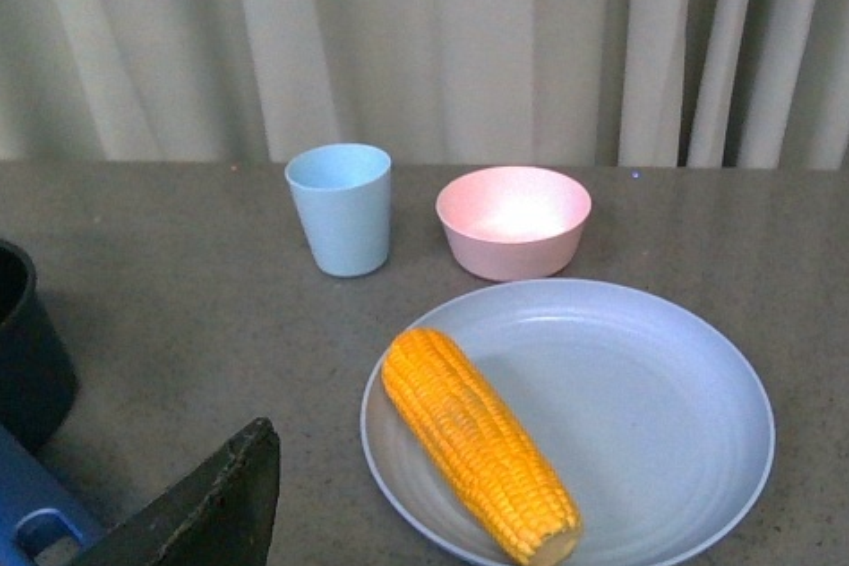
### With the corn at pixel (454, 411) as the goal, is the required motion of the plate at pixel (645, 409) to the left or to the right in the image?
left

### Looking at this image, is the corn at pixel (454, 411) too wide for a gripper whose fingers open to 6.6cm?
No

